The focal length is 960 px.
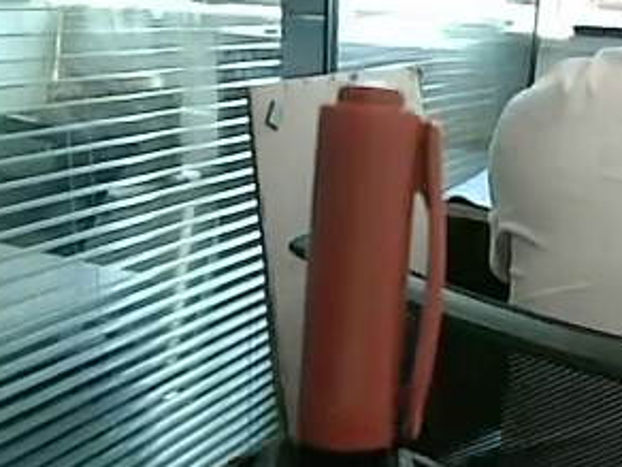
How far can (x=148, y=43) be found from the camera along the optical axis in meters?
1.15

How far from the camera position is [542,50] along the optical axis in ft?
6.84

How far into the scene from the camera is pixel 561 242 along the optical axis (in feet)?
2.69

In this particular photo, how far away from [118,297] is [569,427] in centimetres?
65.3

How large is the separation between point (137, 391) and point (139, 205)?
23.0 cm

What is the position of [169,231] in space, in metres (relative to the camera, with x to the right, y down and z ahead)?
(-0.174, -0.002, 1.209)

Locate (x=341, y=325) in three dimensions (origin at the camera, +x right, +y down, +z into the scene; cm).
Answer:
(0.4, 1.2, 12.6)

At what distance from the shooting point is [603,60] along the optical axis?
2.660ft

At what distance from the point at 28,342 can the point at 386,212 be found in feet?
3.24

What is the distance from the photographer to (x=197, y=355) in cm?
128.5

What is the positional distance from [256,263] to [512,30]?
886 millimetres

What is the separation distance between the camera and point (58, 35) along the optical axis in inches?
41.24

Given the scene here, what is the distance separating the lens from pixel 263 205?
118.6 cm

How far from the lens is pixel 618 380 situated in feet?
1.90

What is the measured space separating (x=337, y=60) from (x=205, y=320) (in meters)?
0.42

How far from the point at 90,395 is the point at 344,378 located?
1.05m

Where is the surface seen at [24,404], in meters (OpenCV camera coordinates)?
(-0.309, 0.186, 1.058)

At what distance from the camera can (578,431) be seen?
64.5 cm
